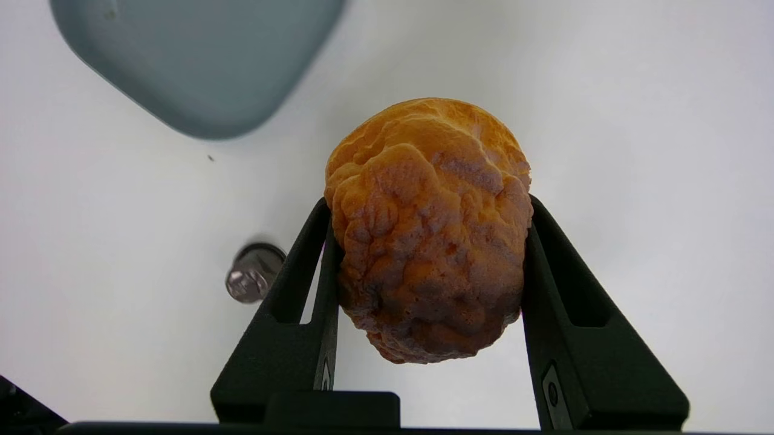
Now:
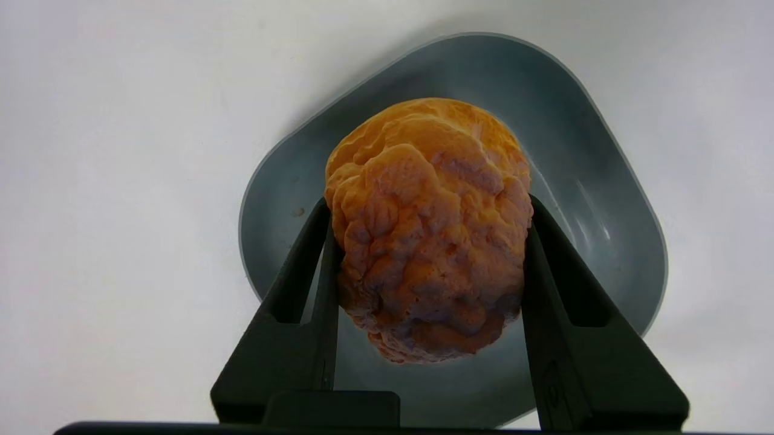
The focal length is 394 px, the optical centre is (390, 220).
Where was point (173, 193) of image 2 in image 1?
[31, 47]
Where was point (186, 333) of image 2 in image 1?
[76, 155]
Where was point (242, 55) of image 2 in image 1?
out of view
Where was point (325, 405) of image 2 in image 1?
on the gripper
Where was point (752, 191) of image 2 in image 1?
out of view
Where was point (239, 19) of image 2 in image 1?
out of view
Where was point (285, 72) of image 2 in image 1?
out of view
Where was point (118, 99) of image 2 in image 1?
out of view
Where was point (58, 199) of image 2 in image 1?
out of view
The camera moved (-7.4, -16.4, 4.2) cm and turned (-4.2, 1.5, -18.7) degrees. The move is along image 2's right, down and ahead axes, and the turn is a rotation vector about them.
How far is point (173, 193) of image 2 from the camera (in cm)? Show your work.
In image 1: (31, 47)
Lens distortion: small
With the camera's turn undone = (31, 47) rotated by (4.2, -1.5, 18.7) degrees = (79, -110)
Disparity in y = -110 - 193 = -303 px
Pixels from centre = -110 - 220 = -330 px
Depth = (focal length * move down - pixels from centre * move ahead) / disparity = (394 * (-16.4) - (-330) * 4.2) / (-303) = (-6461.6 - (-1386)) / (-303) = -5075.6 / (-303) = 16.8 cm
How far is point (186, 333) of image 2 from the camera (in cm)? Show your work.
In image 1: (76, 155)
Lens distortion: small
With the camera's turn undone = (76, 155) rotated by (4.2, -1.5, 18.7) degrees = (95, 19)
Disparity in y = 19 - 333 = -314 px
Pixels from centre = 19 - 220 = -201 px
Depth = (focal length * move down - pixels from centre * move ahead) / disparity = (394 * (-16.4) - (-201) * 4.2) / (-314) = (-6461.6 - (-844.2)) / (-314) = -5617.4 / (-314) = 17.9 cm
